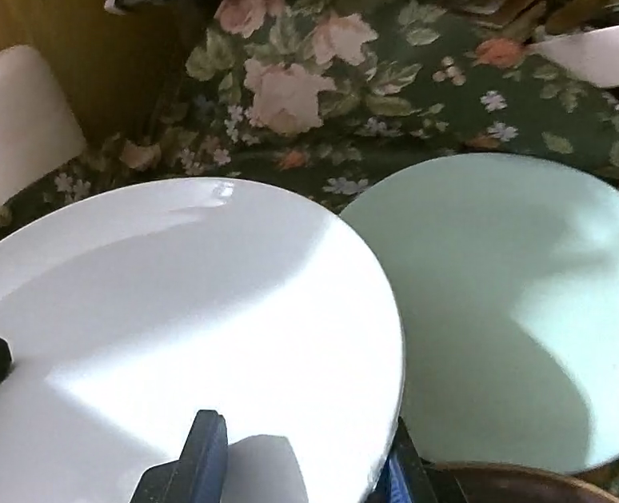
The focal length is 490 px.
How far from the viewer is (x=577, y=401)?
169 millimetres

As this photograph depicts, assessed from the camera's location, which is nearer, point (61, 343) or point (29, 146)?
point (61, 343)

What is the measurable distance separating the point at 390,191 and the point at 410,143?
0.039 metres

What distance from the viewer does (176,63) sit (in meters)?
0.377

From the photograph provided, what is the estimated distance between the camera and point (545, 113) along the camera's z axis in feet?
0.731

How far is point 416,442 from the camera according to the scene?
0.174 metres

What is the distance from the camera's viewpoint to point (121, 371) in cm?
15.1

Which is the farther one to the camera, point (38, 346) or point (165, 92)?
point (165, 92)

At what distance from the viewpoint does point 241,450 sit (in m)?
0.118

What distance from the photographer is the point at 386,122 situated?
268 mm

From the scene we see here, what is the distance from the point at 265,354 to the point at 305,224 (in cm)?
4.6

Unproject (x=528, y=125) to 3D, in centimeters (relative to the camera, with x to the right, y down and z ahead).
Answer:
(11.2, -6.7, 23.1)

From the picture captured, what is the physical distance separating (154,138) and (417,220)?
0.199 m

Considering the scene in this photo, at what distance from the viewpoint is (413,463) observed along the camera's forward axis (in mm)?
92

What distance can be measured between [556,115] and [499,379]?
0.135 m

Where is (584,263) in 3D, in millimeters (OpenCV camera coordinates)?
(136, 3, 218)

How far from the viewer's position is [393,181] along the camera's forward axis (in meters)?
0.266

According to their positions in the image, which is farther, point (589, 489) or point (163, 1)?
point (163, 1)

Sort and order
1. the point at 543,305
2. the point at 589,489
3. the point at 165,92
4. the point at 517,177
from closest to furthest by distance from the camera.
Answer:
the point at 589,489, the point at 543,305, the point at 517,177, the point at 165,92

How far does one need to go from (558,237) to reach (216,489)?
21.2 centimetres

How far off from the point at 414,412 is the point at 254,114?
0.206 metres

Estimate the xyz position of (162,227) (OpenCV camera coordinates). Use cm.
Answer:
(-5.7, -1.0, 18.7)

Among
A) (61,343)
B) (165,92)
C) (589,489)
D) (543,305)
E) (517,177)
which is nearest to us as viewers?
(589,489)
